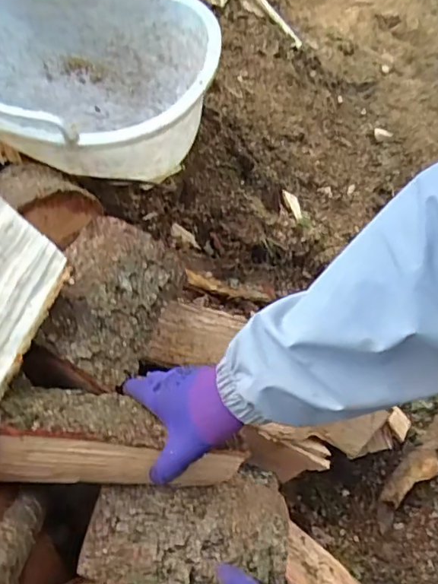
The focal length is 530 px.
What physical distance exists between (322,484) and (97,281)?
0.535 m

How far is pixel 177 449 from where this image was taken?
47.0 centimetres

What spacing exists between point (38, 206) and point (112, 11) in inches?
21.29

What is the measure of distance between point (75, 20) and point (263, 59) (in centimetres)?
48.2

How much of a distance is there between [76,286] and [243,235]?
0.404 metres

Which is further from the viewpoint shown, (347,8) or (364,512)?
(347,8)

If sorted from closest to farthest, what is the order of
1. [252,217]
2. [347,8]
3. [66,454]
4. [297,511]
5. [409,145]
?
1. [66,454]
2. [297,511]
3. [252,217]
4. [409,145]
5. [347,8]

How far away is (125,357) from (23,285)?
0.146 metres

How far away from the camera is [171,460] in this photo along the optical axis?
474 millimetres

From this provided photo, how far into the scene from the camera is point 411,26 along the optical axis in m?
1.768

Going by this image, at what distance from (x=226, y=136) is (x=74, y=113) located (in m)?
0.305

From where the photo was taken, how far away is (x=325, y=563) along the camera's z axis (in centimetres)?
79.2

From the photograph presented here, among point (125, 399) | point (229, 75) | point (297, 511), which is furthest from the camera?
point (229, 75)

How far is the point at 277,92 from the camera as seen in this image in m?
1.255

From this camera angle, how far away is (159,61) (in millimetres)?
1005

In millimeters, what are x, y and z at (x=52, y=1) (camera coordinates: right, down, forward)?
(-304, -521, 974)

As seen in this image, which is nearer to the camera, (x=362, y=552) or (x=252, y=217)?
(x=362, y=552)

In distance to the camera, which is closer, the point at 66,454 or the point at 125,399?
the point at 66,454

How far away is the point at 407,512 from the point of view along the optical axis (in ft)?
3.010

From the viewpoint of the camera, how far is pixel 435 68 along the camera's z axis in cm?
169.3

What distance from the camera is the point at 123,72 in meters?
1.018

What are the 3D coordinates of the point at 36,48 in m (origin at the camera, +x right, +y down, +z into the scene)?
(-0.330, -0.434, 0.957)

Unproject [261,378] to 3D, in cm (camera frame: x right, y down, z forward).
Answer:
(3.1, 6.8, 41.5)
